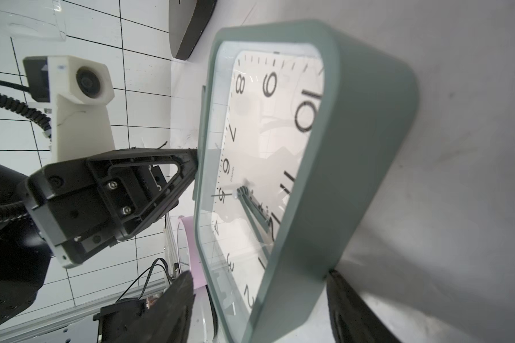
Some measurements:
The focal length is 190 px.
Q: What is the current distance between the fingertips and the clock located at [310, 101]? Reply in plain English.
A: Around 80 millimeters to the clock.
